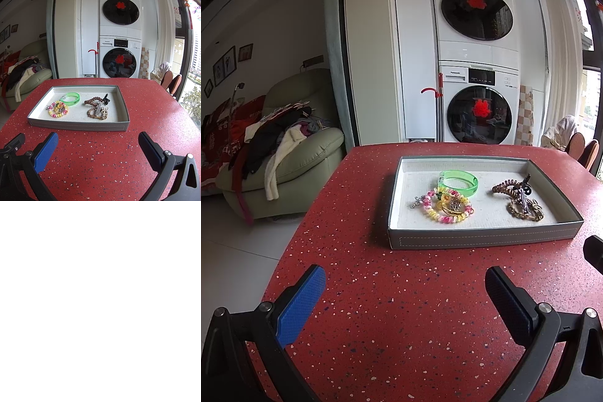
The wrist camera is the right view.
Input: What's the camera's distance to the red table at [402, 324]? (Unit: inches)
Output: ~6.1 inches
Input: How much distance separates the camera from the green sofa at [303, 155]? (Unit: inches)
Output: ~33.9 inches
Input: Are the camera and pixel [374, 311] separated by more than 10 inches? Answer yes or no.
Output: No
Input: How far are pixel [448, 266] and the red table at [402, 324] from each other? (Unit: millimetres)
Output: ~85 millimetres
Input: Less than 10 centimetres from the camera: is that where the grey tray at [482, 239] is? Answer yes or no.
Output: No
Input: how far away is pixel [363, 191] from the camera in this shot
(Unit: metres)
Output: ~0.356 metres
